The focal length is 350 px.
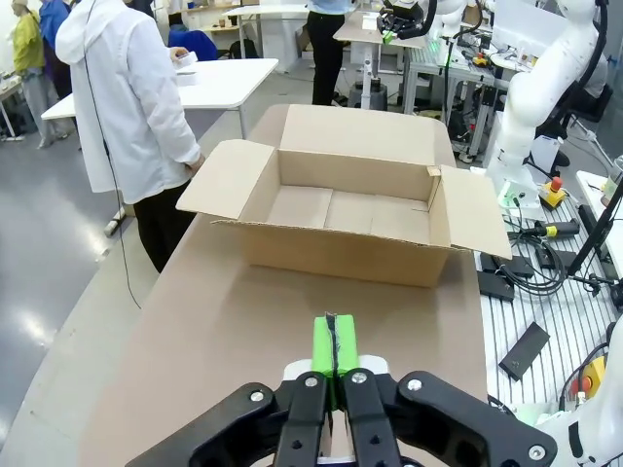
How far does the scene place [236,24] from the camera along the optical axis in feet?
10.940

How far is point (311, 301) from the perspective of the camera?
23.37 inches

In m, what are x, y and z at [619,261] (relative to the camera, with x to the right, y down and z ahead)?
(0.868, 0.037, 0.738)

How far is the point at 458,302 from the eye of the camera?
59.1 centimetres

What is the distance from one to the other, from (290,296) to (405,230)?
28.4 centimetres

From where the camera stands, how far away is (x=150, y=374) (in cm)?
48.7

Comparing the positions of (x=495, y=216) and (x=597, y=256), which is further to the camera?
(x=597, y=256)

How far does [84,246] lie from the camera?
1.887 m

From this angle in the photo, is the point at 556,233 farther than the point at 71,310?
No

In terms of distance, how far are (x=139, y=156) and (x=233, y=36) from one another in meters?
3.422

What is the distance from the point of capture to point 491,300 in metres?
0.752

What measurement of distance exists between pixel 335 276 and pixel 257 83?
1.033 meters

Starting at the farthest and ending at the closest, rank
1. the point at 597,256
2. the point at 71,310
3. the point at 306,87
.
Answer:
the point at 306,87 > the point at 71,310 > the point at 597,256

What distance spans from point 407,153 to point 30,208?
2.894m

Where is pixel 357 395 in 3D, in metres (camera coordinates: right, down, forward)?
(0.012, 0.041, 0.092)

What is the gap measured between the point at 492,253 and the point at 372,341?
244 millimetres

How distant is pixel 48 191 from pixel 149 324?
2.710 metres

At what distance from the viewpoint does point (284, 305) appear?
0.585m

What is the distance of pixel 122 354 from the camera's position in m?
0.504

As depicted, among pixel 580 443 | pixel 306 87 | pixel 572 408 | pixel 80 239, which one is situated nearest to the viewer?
pixel 580 443

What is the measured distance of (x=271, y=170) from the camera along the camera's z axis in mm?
725

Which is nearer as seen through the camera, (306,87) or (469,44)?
(469,44)

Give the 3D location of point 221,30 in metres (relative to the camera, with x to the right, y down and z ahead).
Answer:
(-1.054, -2.427, 3.312)
